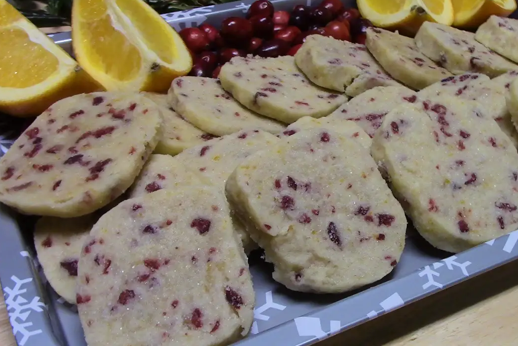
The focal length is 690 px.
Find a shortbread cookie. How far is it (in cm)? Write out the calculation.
Position in the image: (319, 212)
Edges: (252, 156), (390, 270)
Apparent size = √((390 − 252)² + (270 − 156)²) = 179 px
Real size ≈ 6.0 cm
Depth = focal length × real size / apparent size = 690 × 6.0 / 179 = 23.1 cm
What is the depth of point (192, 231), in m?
0.217
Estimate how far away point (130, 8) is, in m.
0.320
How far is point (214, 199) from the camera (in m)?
0.222
